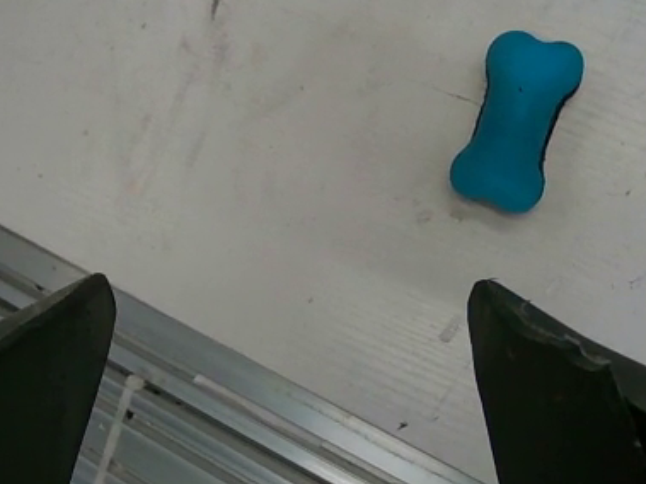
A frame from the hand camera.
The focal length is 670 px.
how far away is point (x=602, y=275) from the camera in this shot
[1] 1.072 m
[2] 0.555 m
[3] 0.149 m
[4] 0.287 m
4
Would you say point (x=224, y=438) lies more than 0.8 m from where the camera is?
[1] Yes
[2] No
2
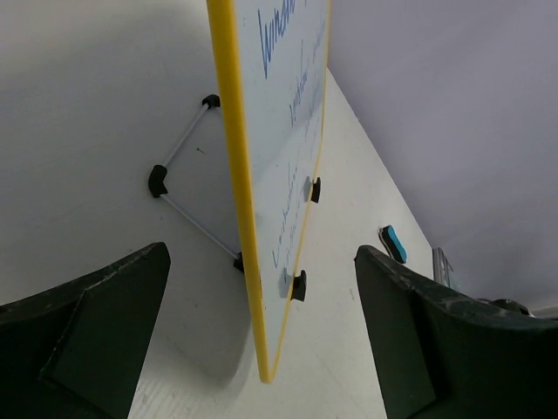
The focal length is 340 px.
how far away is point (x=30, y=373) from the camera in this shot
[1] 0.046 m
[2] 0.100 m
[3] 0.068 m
3
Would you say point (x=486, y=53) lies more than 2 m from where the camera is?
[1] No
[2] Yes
1
